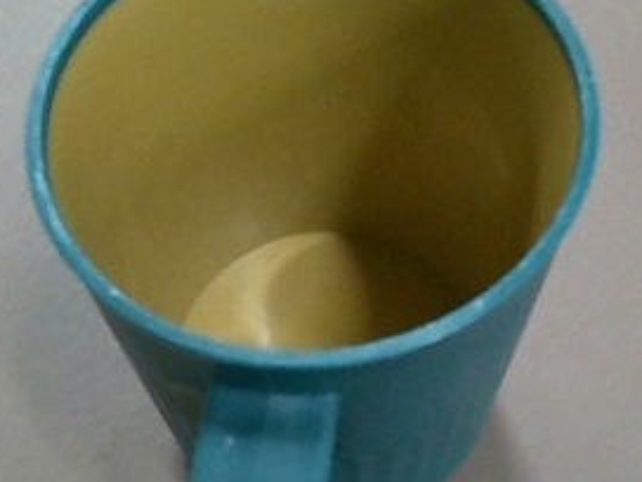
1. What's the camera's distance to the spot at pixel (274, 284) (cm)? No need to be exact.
About 22 centimetres.
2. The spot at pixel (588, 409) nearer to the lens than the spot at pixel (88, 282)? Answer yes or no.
no
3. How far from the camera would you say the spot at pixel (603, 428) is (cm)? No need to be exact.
Somewhere near 21 centimetres.
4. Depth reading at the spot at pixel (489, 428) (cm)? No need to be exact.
The depth is 22 centimetres.
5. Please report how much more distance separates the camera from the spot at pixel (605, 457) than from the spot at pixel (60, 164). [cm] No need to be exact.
Looks like 7 centimetres.
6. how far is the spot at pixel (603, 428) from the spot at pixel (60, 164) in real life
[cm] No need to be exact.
About 14 centimetres, straight-line.
